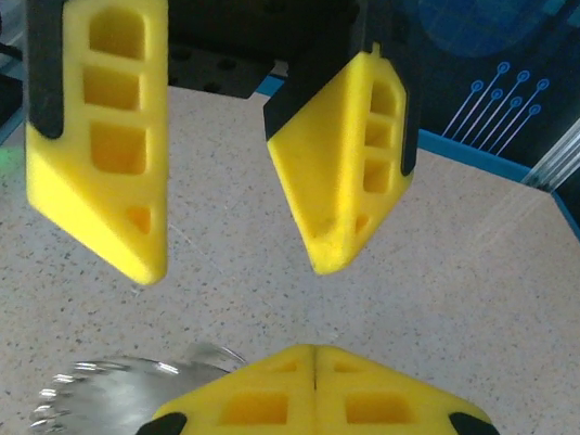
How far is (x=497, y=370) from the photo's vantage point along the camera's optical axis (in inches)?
14.98

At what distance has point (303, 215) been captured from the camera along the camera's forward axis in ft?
0.46

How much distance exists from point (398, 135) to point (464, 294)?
0.36m

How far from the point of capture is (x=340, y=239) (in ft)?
0.39

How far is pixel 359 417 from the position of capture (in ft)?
0.23

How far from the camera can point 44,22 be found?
0.08 m

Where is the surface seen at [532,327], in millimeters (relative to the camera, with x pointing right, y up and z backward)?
(258, -116, -438)

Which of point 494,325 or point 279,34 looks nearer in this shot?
point 279,34

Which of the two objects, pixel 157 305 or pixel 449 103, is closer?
pixel 157 305

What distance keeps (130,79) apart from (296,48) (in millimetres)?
72

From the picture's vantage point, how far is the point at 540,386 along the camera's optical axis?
0.39 meters

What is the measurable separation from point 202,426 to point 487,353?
39.8 centimetres

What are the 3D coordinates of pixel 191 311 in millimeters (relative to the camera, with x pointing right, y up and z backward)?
(-73, -70, -320)

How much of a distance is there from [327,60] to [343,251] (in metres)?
0.06

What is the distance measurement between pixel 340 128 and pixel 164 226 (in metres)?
0.06

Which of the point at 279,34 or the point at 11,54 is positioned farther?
the point at 11,54

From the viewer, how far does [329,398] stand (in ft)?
0.22

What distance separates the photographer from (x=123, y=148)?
0.09 metres

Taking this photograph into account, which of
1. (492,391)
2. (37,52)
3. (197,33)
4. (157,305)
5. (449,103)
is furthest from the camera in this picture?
(449,103)

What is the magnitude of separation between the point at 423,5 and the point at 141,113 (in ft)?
1.89

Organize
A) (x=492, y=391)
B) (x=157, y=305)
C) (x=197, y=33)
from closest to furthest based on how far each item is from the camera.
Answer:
(x=197, y=33)
(x=157, y=305)
(x=492, y=391)

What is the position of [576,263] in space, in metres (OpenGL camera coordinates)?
(0.390, -0.062, -0.557)

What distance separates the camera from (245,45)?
139mm
